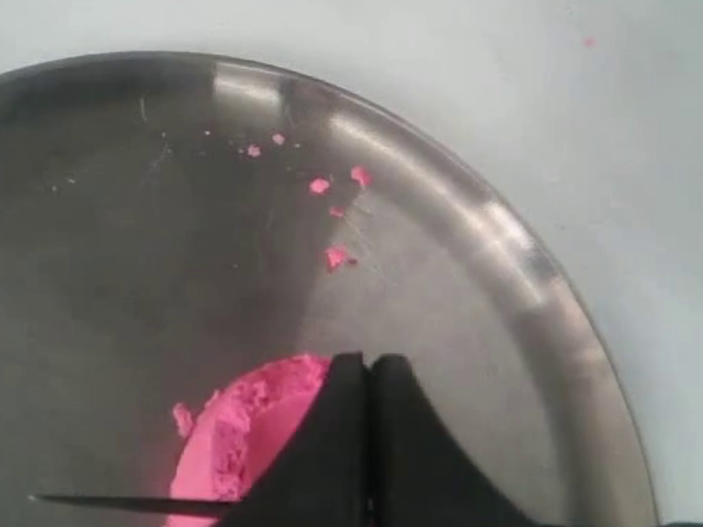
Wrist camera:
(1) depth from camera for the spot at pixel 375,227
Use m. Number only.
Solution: 0.252
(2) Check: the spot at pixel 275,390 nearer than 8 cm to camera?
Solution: No
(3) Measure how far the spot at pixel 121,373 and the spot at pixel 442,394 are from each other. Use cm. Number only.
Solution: 10.2
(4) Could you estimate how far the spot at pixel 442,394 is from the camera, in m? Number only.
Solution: 0.233
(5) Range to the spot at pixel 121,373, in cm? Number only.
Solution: 19.7
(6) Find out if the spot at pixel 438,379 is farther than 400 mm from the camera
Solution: No
